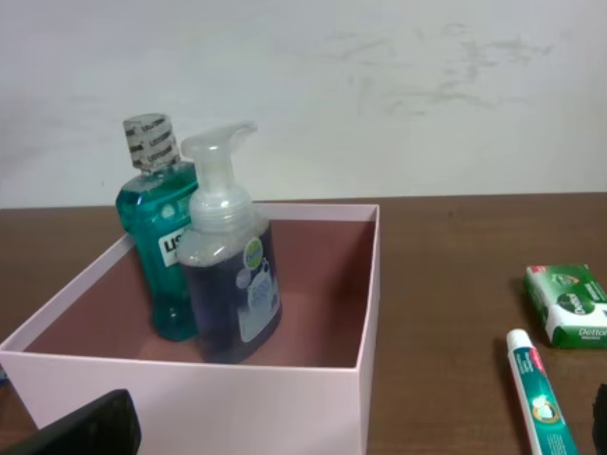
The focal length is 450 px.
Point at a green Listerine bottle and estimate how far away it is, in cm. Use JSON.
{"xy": [155, 194], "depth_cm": 31.6}
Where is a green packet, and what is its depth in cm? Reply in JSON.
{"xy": [582, 317], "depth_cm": 34.3}
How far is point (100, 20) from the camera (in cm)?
52.3
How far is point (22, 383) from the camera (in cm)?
23.9
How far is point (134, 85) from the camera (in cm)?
56.0
